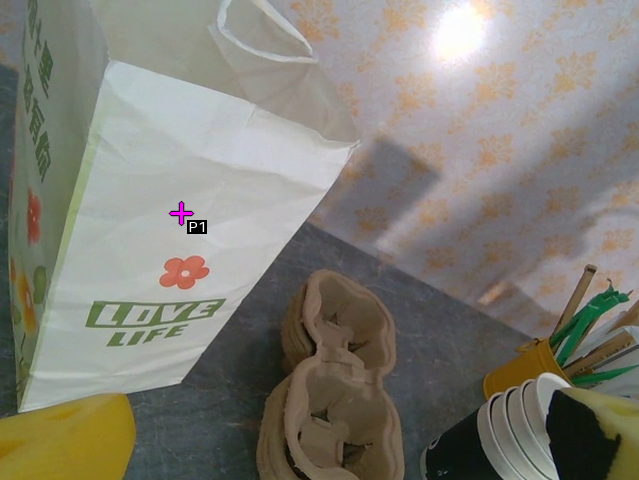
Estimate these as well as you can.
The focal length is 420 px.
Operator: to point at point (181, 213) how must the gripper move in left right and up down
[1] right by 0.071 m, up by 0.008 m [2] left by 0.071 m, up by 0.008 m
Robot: 2
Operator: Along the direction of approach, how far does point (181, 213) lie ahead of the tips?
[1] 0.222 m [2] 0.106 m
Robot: 2
